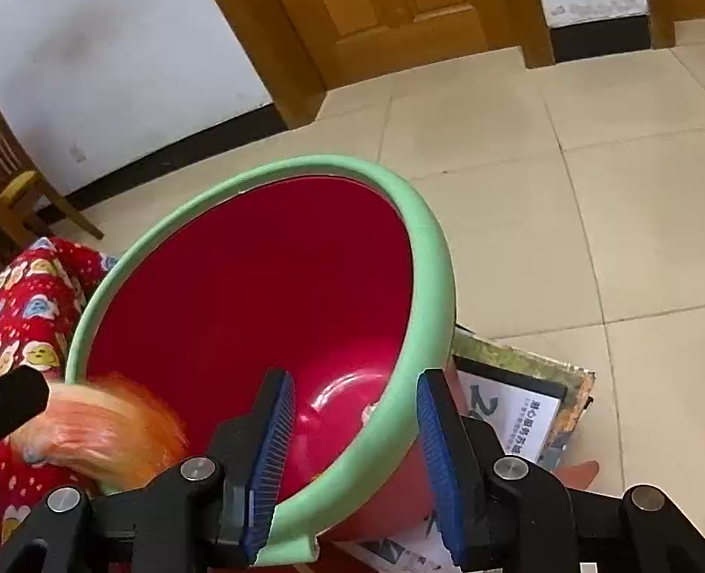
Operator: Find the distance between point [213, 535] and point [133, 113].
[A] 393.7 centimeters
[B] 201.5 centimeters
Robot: B
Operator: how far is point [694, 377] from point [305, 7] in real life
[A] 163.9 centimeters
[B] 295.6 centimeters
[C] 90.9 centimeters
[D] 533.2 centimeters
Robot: A
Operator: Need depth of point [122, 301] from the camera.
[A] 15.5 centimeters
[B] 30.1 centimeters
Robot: B
